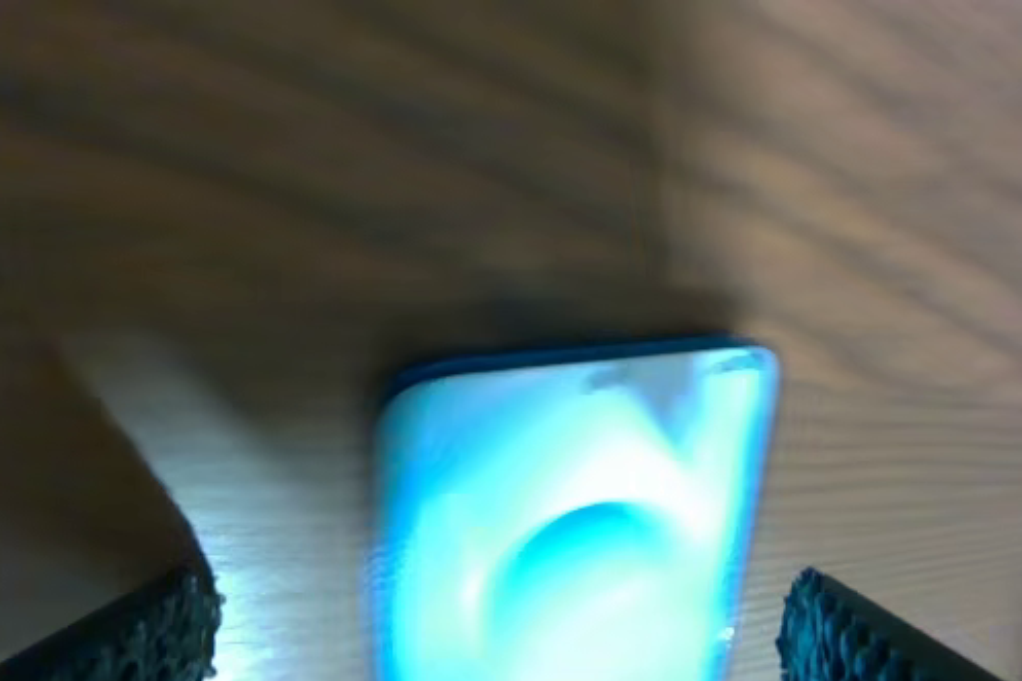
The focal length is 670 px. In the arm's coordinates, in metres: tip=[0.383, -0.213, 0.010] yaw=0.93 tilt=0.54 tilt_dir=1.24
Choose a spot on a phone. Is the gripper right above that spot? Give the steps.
Phone: pixel (570, 459)
Going straight down, the gripper lands at: (457, 565)
Offset right in the image ~ 0.019 m
Offset up in the image ~ 0.014 m
Image right, in the arm's axes = (cos(yaw), sin(yaw)) = (cos(0.93), sin(0.93)) = (0.598, 0.802)
Image up, in the arm's axes = (-sin(yaw), cos(yaw)) = (-0.802, 0.598)
Move = offset right * image right + offset up * image up = 0.019 * (0.598, 0.802) + 0.014 * (-0.802, 0.598) = (0.000, 0.024) m
New position = tip + move = (0.383, -0.213) + (0.000, 0.024) = (0.383, -0.189) m
Distance to move = sqrt(0.000**2 + 0.024**2) = 0.024 m
Lined up (within 0.02 m)? 0.024 >= 0.02, so no
